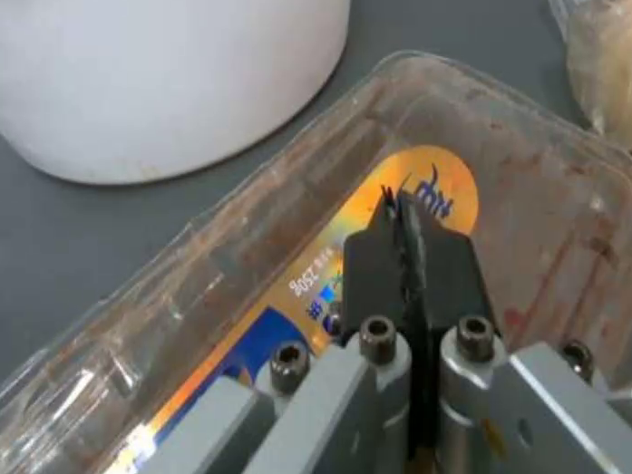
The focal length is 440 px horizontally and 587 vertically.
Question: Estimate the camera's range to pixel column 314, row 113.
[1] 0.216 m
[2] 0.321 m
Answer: [1]

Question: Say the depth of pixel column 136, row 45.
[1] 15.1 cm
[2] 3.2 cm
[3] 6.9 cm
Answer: [1]

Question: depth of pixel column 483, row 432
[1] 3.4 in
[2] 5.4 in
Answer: [1]

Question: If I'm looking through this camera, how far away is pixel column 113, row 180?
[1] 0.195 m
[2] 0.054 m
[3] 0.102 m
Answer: [1]

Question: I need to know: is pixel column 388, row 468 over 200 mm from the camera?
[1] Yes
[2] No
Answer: [2]

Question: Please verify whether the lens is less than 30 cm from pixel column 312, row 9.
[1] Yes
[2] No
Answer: [1]

